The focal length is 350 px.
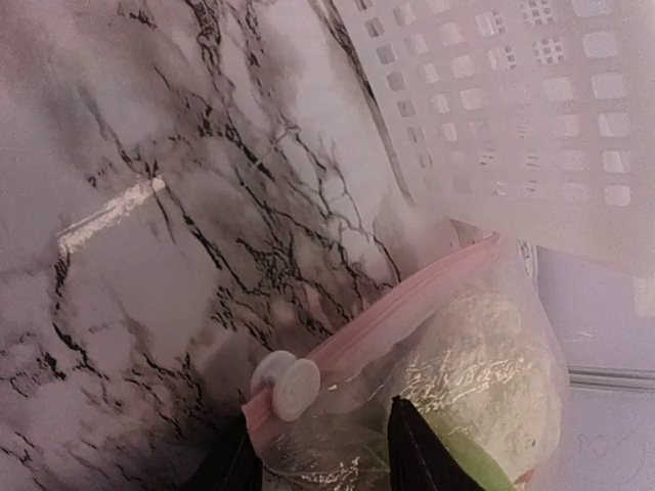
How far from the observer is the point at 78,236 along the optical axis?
63mm

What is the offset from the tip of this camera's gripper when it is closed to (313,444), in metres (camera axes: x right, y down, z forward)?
(-0.003, 0.017, 0.013)

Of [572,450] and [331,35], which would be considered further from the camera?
[572,450]

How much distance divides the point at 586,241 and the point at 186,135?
0.408 feet

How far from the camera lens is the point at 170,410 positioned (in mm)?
77

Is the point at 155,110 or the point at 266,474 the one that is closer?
the point at 155,110

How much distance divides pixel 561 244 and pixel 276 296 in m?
0.10

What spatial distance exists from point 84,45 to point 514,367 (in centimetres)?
18.3

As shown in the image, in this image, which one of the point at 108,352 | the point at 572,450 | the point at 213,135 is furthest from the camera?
the point at 572,450

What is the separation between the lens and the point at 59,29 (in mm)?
55

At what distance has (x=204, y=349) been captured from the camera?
0.09m

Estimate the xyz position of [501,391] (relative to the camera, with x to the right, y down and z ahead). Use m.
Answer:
(0.074, 0.060, 0.121)

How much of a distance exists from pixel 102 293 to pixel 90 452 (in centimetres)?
3.9

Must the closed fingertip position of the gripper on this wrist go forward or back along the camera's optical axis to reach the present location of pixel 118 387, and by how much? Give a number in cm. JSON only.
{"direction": "back", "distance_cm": 2.6}

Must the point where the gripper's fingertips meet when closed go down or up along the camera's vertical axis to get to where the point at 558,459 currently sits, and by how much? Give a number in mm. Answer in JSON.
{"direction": "down", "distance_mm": 315}

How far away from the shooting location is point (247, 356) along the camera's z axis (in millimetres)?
95

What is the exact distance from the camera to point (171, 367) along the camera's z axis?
78mm

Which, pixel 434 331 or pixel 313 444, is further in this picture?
pixel 434 331

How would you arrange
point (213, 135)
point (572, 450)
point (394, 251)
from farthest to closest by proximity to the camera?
point (572, 450) > point (394, 251) > point (213, 135)

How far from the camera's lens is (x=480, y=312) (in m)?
0.14

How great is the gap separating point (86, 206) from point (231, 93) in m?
0.05

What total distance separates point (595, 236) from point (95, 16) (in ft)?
0.50

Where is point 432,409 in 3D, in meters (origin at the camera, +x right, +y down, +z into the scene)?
(0.041, 0.061, 0.114)

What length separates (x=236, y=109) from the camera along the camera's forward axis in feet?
0.30

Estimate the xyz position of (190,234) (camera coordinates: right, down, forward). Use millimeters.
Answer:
(-32, -2, 83)

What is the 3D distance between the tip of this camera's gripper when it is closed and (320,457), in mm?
27

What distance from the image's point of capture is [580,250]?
97 mm
